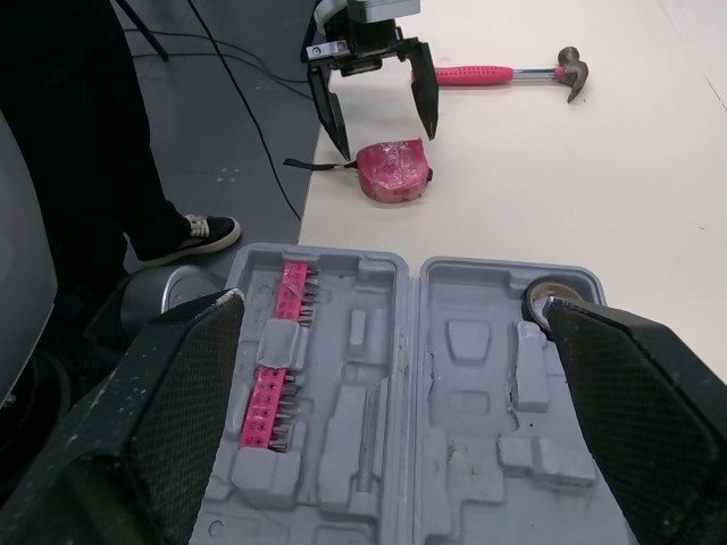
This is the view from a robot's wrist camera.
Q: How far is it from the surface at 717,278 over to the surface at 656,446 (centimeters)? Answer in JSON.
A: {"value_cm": 33}
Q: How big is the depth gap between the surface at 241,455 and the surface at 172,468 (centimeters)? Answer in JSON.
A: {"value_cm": 17}
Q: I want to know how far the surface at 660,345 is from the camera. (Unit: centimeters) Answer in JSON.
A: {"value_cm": 7}
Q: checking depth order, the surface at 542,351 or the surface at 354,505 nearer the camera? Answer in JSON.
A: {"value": "surface at 354,505"}
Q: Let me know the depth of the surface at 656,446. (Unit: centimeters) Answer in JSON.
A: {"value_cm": 7}
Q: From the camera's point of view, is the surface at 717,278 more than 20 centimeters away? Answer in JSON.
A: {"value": true}
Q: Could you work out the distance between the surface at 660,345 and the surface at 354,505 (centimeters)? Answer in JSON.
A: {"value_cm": 19}
